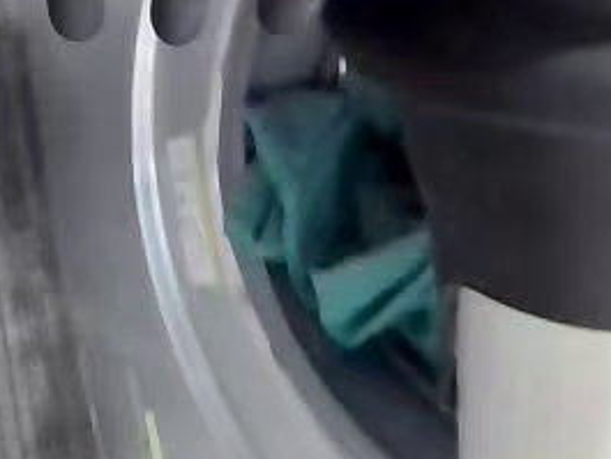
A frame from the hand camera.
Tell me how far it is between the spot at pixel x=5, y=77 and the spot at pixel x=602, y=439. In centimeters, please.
63.6 centimeters
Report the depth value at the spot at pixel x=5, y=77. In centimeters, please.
That's 60.7 centimeters.
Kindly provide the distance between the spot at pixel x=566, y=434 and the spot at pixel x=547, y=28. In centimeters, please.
4.1 centimeters or so.
